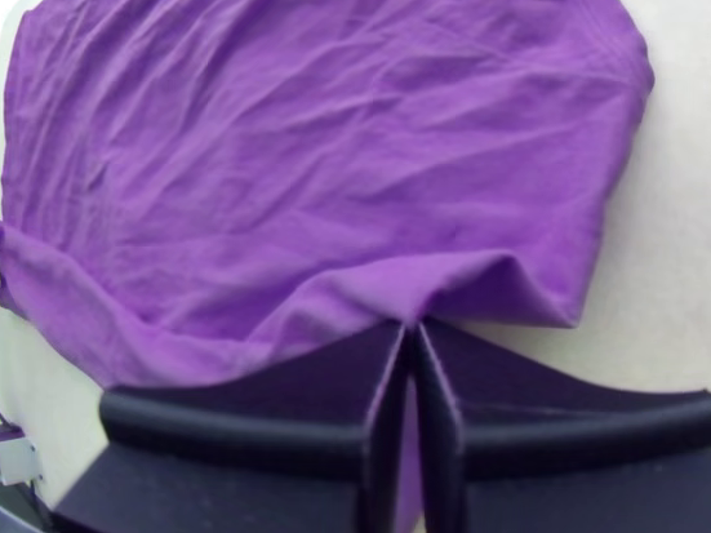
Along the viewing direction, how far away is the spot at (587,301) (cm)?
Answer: 14 centimetres
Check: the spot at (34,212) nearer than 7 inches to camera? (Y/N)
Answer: N
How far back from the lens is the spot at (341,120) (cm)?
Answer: 18 centimetres
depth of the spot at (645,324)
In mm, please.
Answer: 134 millimetres
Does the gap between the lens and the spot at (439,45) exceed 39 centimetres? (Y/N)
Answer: N
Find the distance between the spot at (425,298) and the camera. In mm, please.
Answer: 101 millimetres
